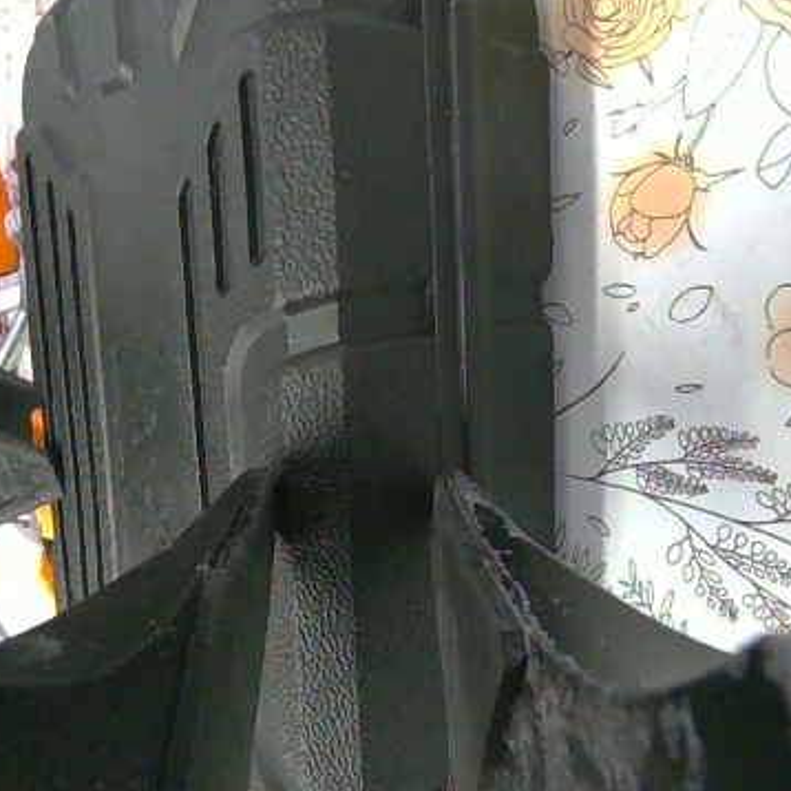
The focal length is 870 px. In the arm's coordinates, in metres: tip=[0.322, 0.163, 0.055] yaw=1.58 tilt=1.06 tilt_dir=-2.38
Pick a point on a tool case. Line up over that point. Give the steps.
Tool case: at (288, 131)
Going straight down, the gripper lands at: (506, 449)
Error right in the picture ≈ -0.005 m
Error up in the picture ≈ 0.059 m
Picture right, in the arm's axes = (cos(yaw), sin(yaw)) = (cos(1.58), sin(1.58)) = (-0.009, 1.000)
Picture up, in the arm's axes = (-sin(yaw), cos(yaw)) = (-1.000, -0.009)
Move = error right × picture right + error up × picture up = -0.005 × (-0.009, 1.000) + 0.059 × (-1.000, -0.009) = (-0.059, -0.006) m
Goal = tip + move = (0.322, 0.163) + (-0.059, -0.006) = (0.263, 0.157) m
Length of the move = √((-0.059)² + (-0.006)²) = 0.059 m
Already lined up (within 0.02 m)? 0.059 ≥ 0.02, so no
